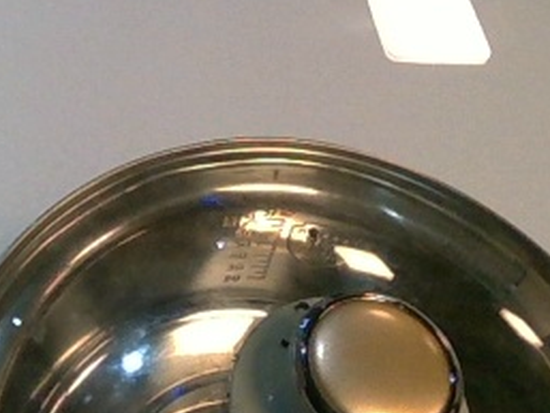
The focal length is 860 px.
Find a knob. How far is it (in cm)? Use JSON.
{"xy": [375, 371], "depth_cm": 21.8}
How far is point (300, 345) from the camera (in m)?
0.224
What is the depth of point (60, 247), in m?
0.304
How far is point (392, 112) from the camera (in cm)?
58.4
